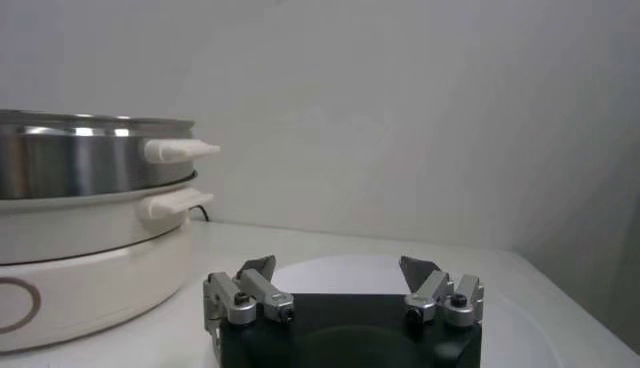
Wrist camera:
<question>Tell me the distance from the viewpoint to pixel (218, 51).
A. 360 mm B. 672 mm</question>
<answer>B</answer>
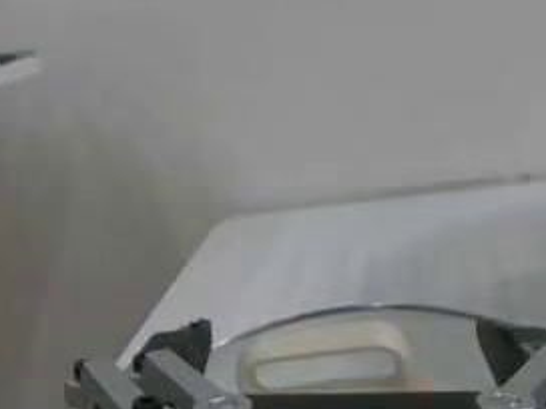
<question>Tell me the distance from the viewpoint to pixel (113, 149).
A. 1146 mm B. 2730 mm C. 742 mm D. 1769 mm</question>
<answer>C</answer>
